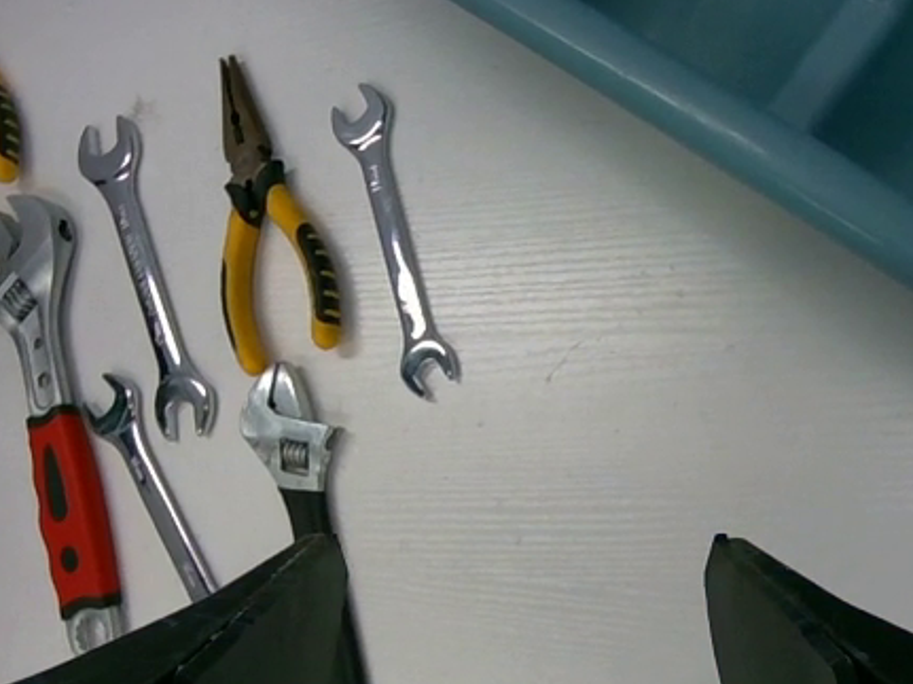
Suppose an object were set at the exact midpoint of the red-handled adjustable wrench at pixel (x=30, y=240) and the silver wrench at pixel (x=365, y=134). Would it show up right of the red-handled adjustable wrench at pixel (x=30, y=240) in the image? yes
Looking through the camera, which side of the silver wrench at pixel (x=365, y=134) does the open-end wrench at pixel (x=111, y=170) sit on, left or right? left
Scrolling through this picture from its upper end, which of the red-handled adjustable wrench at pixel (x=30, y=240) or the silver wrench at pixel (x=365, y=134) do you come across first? the silver wrench
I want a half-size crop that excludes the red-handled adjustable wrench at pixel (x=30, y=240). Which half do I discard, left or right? left
